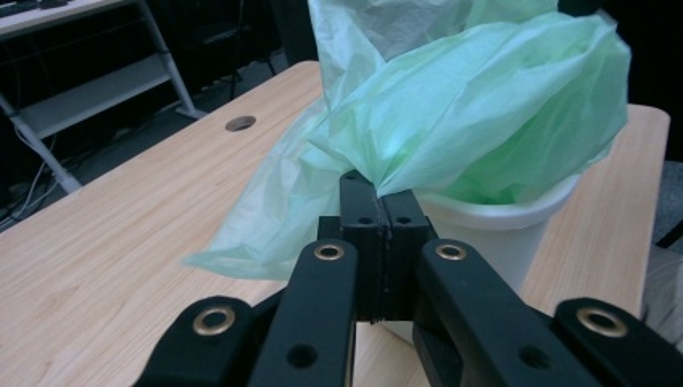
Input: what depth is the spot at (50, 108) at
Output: around 1.64 m
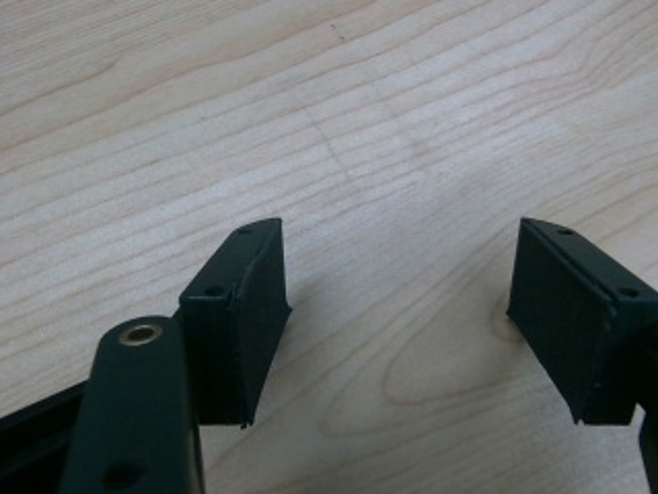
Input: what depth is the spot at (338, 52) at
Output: around 0.14 m
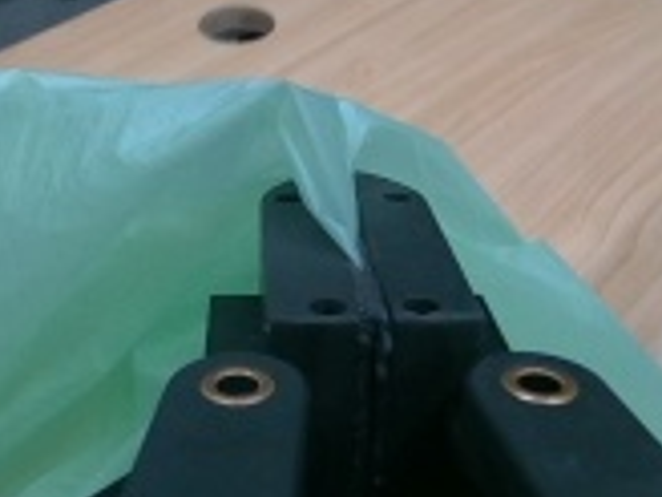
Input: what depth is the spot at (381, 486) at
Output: around 0.09 m
